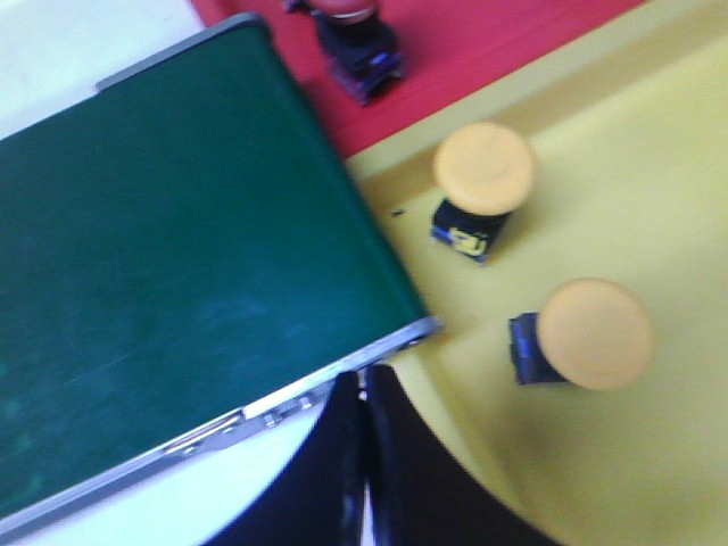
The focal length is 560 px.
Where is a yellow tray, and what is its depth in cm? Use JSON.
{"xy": [620, 113], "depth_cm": 29.3}
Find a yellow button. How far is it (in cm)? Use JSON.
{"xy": [484, 167], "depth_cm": 21.1}
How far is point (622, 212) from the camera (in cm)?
27.9
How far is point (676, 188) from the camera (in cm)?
28.0
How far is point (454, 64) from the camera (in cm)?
30.8
